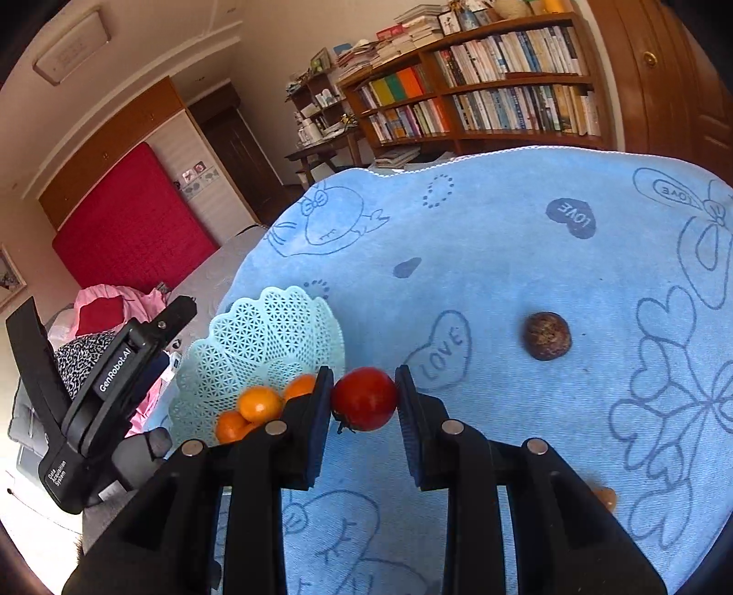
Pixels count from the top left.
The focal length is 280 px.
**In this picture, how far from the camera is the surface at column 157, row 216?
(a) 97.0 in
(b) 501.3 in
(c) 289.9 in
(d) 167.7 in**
a

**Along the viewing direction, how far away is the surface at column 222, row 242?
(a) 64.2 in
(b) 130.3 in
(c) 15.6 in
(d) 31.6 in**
b

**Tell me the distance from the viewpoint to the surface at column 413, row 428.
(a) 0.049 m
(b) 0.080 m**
b

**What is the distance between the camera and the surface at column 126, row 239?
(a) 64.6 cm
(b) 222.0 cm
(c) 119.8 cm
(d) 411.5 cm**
b

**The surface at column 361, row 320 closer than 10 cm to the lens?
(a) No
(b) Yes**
a

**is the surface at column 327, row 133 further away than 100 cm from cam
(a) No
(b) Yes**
b

